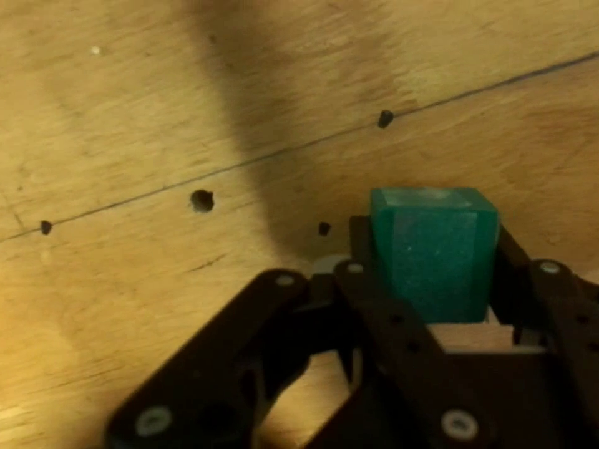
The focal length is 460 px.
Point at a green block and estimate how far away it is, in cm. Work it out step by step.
Location: (435, 225)
Edges: (376, 255), (493, 255)
Span in the image = 493 - 376 = 117 px
Real span ≈ 3.6 cm
Distance = focal length * real span / span in the image = 460 * 3.6 / 117 = 14.2 cm
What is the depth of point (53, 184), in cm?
18.8
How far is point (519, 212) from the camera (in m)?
0.175
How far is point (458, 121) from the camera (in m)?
0.168
